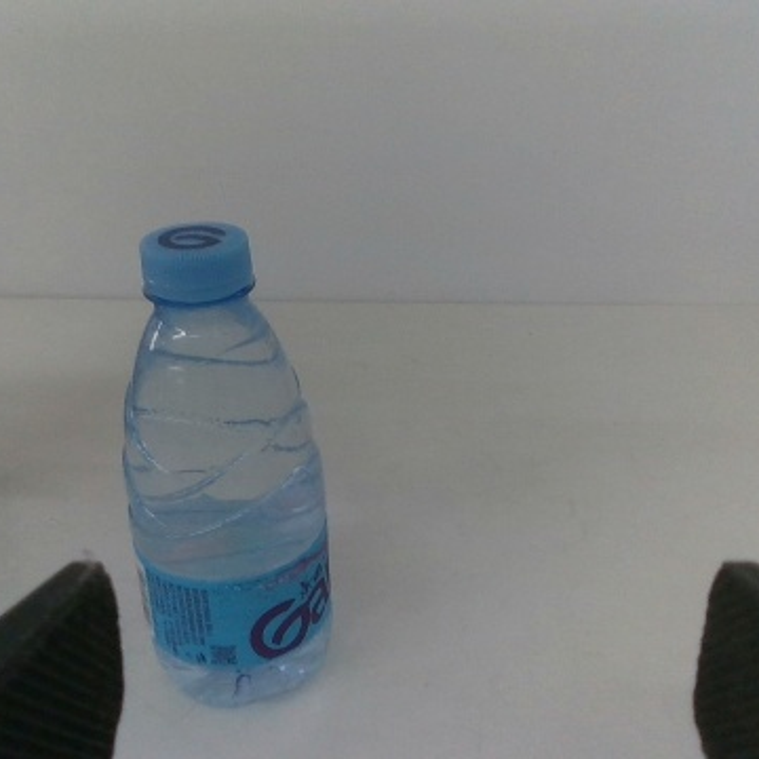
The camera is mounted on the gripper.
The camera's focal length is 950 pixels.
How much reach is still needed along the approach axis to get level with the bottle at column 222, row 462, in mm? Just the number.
158
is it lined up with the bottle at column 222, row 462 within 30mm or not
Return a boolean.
false
